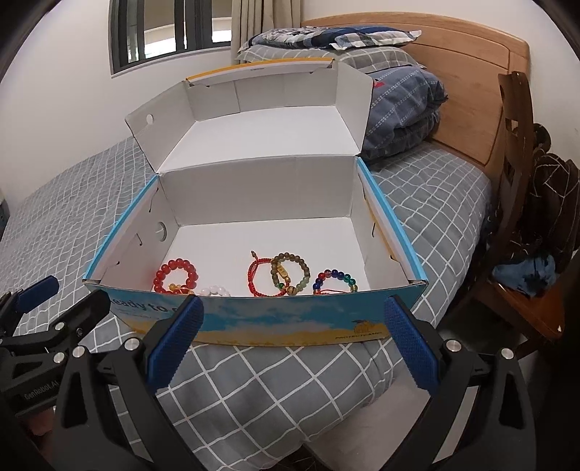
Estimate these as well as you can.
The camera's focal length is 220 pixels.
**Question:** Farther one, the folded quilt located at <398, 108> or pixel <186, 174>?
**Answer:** The folded quilt located at <398, 108>, it's more distant.

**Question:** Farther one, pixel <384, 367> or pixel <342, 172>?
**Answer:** Pixel <342, 172>, it's more distant.

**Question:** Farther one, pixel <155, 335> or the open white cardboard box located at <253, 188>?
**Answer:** The open white cardboard box located at <253, 188>, it's more distant.

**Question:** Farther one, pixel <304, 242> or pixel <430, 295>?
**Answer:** Pixel <304, 242>, it's more distant.

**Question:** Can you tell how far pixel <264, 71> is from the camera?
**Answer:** Pixel <264, 71> sits about 376 millimetres away.

